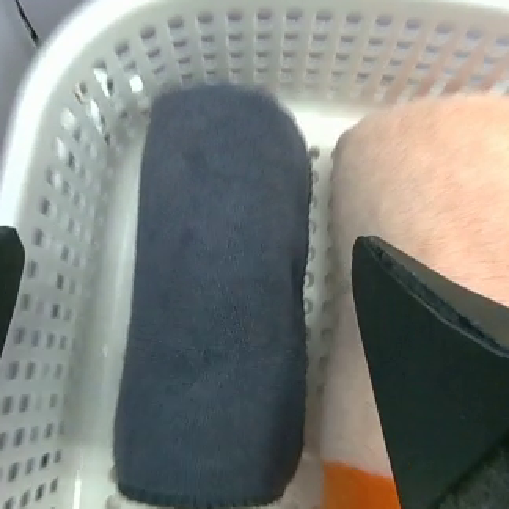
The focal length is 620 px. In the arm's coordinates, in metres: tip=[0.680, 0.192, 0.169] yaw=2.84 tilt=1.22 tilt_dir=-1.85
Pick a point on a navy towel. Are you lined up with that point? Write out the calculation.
Navy towel: pixel (212, 388)
Spot straight below the gripper: (202, 293)
Gap right in the picture ≈ 0.004 m
Gap up in the picture ≈ -0.032 m
Picture right, in the arm's axes = (cos(yaw), sin(yaw)) = (cos(2.84), sin(2.84)) = (-0.955, 0.297)
Picture up, in the arm's axes = (-sin(yaw), cos(yaw)) = (-0.297, -0.955)
Move = gap right * picture right + gap up * picture up = 0.004 * (-0.955, 0.297) + (-0.032) * (-0.297, -0.955) = (0.006, 0.032) m
Target = tip + move = (0.680, 0.192) + (0.006, 0.032) = (0.686, 0.224) m
Length of the move = sqrt(0.006^2 + 0.032^2) = 0.033 m
Lined up (within 0.02 m)? 0.033 >= 0.02, so no
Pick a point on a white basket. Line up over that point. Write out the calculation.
White basket: pixel (344, 35)
Spot straight below the gripper: (202, 293)
Gap right in the picture ≈ 0.053 m
Gap up in the picture ≈ 0.095 m
Picture right, in the arm's axes = (cos(yaw), sin(yaw)) = (cos(2.84), sin(2.84)) = (-0.955, 0.297)
Picture up, in the arm's axes = (-sin(yaw), cos(yaw)) = (-0.297, -0.955)
Move = gap right * picture right + gap up * picture up = 0.053 * (-0.955, 0.297) + 0.095 * (-0.297, -0.955) = (-0.079, -0.075) m
Target = tip + move = (0.680, 0.192) + (-0.079, -0.075) = (0.601, 0.117) m
Length of the move = sqrt((-0.079)^2 + (-0.075)^2) = 0.109 m
Lined up before the move (within 0.02 m)? 0.109 >= 0.02, so no
